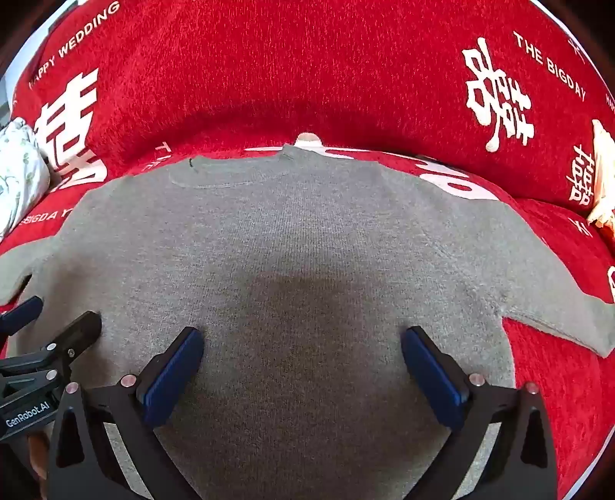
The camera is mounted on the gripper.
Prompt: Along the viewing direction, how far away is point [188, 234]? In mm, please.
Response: Looks like 160 mm.

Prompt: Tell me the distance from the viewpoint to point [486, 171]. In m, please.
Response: Somewhere near 0.285 m.

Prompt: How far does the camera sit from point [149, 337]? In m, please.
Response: 0.105 m from the camera.

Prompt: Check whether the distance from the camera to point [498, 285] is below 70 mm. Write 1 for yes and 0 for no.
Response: 0

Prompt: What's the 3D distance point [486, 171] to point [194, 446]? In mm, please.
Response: My estimate is 480 mm.

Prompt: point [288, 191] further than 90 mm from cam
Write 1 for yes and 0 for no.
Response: 1

